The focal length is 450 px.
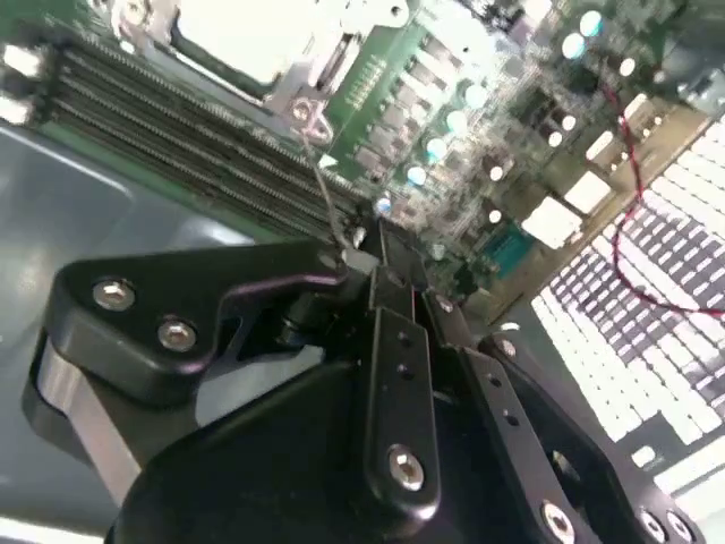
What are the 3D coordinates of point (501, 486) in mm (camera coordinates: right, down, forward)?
(22, 35, 71)

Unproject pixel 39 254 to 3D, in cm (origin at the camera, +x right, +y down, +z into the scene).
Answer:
(-15.3, -0.7, 21.1)

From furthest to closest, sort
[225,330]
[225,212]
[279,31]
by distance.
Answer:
[225,212] → [279,31] → [225,330]

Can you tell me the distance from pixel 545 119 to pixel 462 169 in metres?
0.041

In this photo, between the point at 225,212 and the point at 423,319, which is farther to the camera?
the point at 225,212

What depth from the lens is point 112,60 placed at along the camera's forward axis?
0.574 feet

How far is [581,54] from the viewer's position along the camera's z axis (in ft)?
0.610

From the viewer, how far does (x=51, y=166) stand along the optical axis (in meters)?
0.188

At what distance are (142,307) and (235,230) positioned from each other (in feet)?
0.502

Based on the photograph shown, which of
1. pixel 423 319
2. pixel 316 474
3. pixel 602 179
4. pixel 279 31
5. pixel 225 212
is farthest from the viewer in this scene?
pixel 225 212

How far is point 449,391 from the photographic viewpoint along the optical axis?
0.325ft

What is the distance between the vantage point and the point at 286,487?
61 mm

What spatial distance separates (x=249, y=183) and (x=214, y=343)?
0.476ft

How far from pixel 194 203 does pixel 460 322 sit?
0.146 meters

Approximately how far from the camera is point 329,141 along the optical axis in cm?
20.0

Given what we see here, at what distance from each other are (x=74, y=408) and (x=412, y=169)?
0.532ft

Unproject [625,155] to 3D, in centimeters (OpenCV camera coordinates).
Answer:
(11.6, -4.9, 19.4)

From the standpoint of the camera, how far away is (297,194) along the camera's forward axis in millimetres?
212

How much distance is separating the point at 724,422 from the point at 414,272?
98 millimetres

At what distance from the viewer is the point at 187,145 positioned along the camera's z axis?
0.642ft

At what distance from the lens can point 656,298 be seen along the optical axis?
0.519 ft

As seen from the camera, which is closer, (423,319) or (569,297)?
(423,319)

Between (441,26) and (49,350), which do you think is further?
(441,26)
